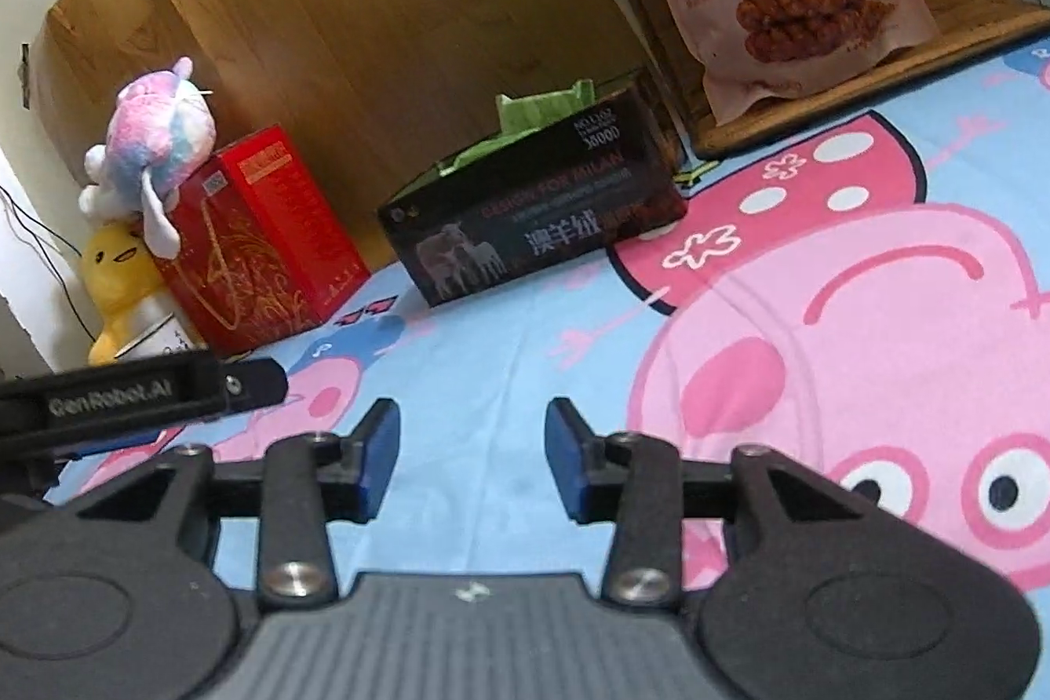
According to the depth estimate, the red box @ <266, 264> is 55.6 cm from the camera.
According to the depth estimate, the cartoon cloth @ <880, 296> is 18.0 cm from the camera.
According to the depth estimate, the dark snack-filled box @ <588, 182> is 34.6 cm from the camera.
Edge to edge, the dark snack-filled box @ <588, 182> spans 8.3 cm.
